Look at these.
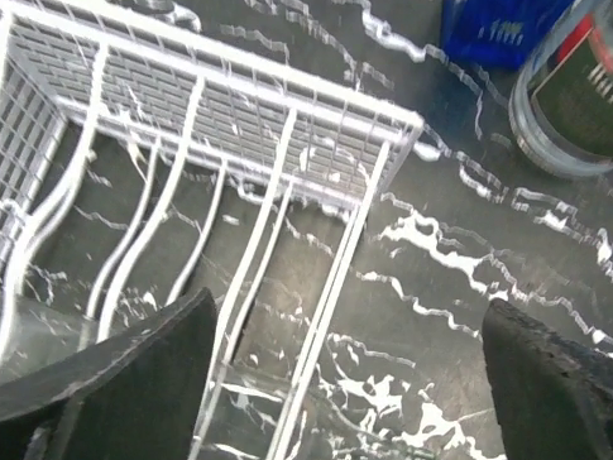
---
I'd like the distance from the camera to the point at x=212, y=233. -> ~34.2 centimeters.
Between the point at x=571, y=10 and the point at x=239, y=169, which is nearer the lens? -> The point at x=571, y=10.
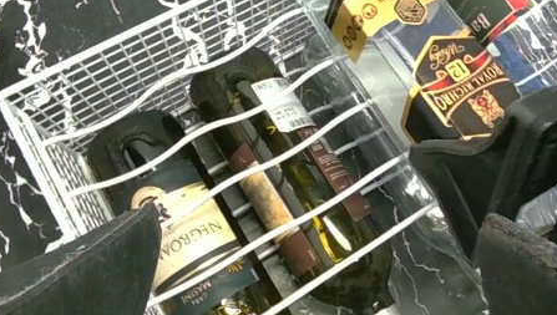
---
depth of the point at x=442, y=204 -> ~28.6 centimeters.
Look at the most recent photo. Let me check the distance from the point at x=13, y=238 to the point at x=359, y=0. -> ~33.5 centimeters.
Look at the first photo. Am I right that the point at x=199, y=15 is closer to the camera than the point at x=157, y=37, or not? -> No.
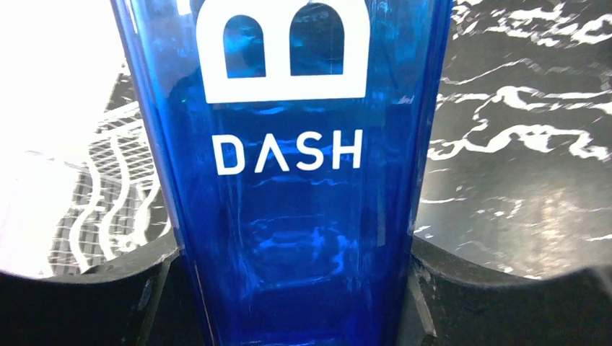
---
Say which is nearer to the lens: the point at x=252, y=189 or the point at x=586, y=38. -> The point at x=252, y=189.
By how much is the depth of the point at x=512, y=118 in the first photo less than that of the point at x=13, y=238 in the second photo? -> 9.3 centimeters.
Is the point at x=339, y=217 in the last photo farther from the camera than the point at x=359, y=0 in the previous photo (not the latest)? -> No.
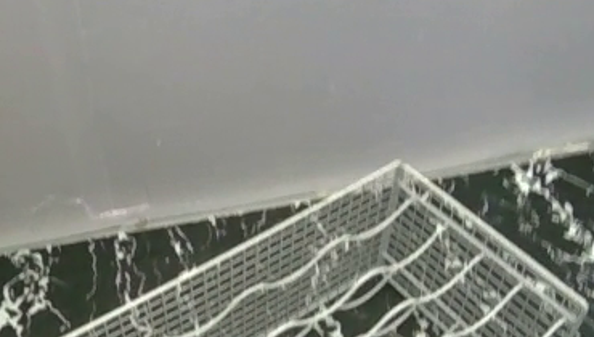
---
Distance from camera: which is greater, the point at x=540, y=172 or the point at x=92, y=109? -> The point at x=540, y=172.
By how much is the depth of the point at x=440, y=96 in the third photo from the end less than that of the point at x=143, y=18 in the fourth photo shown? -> 36.0 centimeters.
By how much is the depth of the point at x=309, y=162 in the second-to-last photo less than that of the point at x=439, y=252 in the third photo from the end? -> 38.0 centimeters.
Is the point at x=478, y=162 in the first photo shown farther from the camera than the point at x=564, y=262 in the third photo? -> Yes.
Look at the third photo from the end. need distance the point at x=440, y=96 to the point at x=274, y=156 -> ~13.5 centimeters.
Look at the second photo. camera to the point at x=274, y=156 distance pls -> ~38.9 centimeters.
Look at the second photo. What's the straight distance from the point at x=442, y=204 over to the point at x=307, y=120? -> ~14.5 centimeters.
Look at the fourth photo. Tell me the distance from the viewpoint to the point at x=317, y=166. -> ~83.9 centimeters.
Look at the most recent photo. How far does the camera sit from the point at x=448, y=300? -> ~69.8 centimeters.
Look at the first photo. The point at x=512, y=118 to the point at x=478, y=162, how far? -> ~3.8 centimeters.
